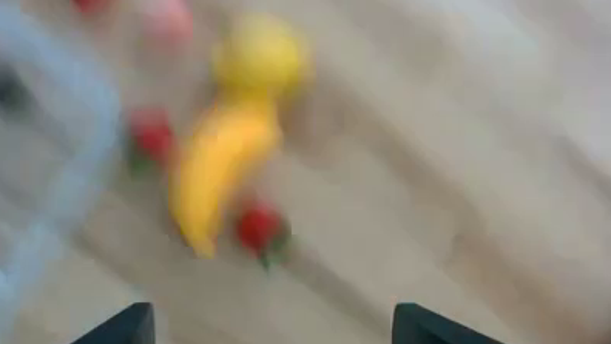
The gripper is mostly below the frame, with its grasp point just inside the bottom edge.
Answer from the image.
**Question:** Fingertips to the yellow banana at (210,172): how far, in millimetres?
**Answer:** Estimated at 198 mm.

